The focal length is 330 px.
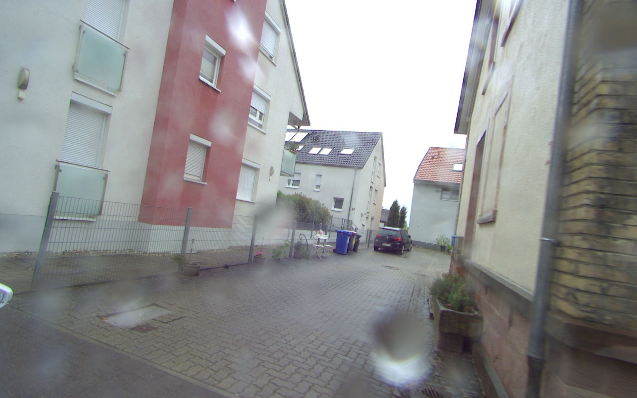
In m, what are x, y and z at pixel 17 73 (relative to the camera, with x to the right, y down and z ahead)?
(-5.54, -2.37, 6.00)

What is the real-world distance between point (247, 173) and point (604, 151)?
39.6 feet

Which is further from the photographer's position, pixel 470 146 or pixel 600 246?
pixel 470 146

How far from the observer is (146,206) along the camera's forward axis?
8567mm

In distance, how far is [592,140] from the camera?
203cm

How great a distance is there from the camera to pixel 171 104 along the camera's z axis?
28.0 ft

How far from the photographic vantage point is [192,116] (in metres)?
9.22

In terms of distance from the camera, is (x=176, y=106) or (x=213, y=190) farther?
(x=213, y=190)

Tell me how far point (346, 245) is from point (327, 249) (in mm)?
947

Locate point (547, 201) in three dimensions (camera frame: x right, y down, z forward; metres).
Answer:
(1.89, -0.05, 2.71)

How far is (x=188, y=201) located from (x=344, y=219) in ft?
60.5

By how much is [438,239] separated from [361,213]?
6794 millimetres

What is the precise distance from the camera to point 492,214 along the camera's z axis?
4.78 m

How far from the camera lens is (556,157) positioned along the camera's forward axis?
8.85ft

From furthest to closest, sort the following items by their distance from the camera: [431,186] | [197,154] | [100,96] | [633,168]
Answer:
[431,186], [197,154], [100,96], [633,168]

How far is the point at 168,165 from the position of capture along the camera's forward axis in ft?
28.5

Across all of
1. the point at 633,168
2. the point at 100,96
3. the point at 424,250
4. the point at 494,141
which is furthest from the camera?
the point at 424,250

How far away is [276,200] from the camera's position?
15.1 m

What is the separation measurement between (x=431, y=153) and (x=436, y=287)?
25783mm

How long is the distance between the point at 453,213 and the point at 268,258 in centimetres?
2251

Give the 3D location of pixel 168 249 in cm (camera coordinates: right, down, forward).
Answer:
(-414, 111, 897)

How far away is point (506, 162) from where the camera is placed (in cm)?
457

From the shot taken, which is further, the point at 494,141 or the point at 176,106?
the point at 176,106
